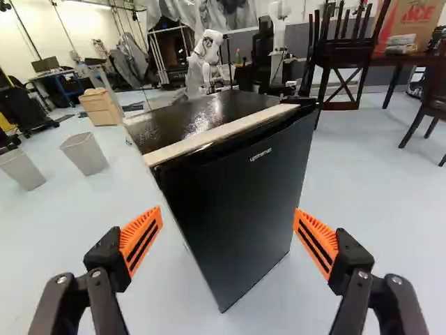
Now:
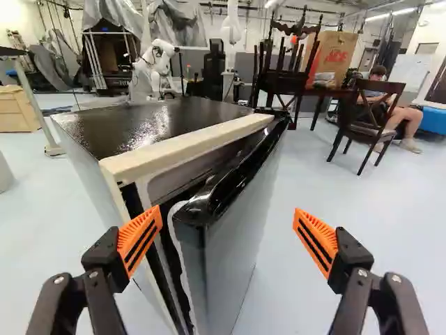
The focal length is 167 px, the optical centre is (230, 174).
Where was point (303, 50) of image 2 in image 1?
[372, 10]
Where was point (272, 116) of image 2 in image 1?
[297, 106]
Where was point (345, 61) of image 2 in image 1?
[431, 18]
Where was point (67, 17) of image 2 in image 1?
[135, 19]
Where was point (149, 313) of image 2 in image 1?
[193, 272]
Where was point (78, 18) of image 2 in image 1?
[143, 19]
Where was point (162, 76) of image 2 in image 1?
[212, 65]
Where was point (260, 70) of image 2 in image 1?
[316, 43]
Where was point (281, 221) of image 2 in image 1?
[323, 213]
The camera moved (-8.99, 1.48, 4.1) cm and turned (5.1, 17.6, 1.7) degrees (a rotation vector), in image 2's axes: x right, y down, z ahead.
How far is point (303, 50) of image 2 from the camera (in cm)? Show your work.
Match in image 1: (372, 10)
Lens distortion: too large to triangulate
Depth by eye ≈ 208.1 cm
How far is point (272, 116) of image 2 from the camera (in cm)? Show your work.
Match in image 1: (297, 106)
Lens distortion: small
Corrected for the turn = (297, 106) rotated by (-5.1, -17.6, -1.7) degrees = (240, 126)
Shift in x = 240 - 272 = -32 px
Pixels from centre = 240 - 230 = 10 px
Depth = (focal length * move right - pixels from centre * move ahead) / shift = (167 * (-8.99) - 10 * 4.1) / (-32) = (-1501.33 - 41) / (-32) = -1542.33 / (-32) = 48.2 cm
